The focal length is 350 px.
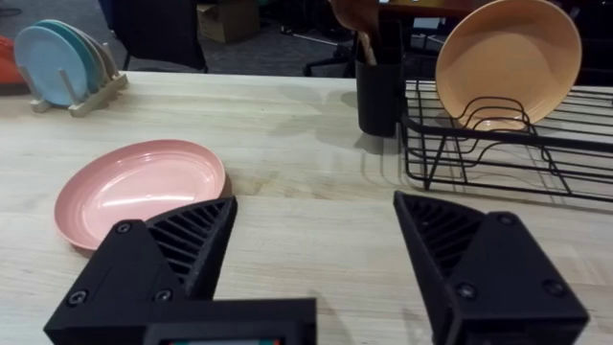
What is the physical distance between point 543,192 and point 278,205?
1.003 feet

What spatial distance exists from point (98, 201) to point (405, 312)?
1.142 ft

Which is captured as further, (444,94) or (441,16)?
(441,16)

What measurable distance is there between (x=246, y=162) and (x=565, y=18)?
0.434 m

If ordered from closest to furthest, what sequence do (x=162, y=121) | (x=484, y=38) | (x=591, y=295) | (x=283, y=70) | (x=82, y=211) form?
(x=591, y=295) < (x=82, y=211) < (x=484, y=38) < (x=162, y=121) < (x=283, y=70)

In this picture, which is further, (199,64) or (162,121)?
(199,64)

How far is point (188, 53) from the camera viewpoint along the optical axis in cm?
154.9

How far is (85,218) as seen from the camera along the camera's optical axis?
0.379 m

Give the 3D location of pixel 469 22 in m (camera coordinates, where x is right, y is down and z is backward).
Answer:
(0.206, -0.188, -0.454)

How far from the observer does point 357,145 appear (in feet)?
1.589

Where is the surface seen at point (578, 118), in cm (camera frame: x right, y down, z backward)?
(41.4, -7.6, -54.0)

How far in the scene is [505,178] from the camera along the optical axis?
0.431 meters

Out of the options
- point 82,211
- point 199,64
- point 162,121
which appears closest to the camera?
point 82,211

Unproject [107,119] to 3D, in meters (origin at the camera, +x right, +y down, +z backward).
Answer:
(-0.309, -0.074, -0.533)

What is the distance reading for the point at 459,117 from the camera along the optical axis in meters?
0.494

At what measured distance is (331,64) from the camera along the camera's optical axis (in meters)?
2.848

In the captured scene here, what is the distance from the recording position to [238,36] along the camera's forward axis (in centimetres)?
322.5

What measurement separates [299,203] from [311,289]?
0.108m

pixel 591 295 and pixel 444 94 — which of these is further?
pixel 444 94

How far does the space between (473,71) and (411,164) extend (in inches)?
6.54

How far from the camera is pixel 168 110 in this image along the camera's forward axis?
55.3cm

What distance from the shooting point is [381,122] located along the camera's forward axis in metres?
0.430

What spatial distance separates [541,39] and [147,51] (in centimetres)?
160.1
